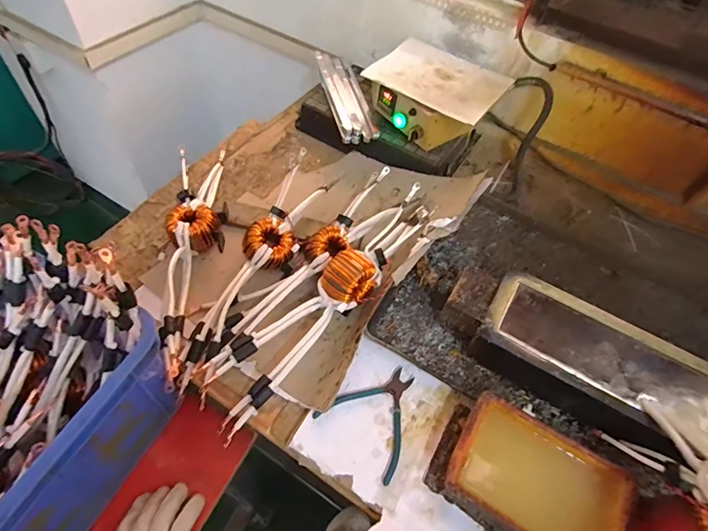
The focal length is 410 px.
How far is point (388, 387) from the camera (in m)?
0.56
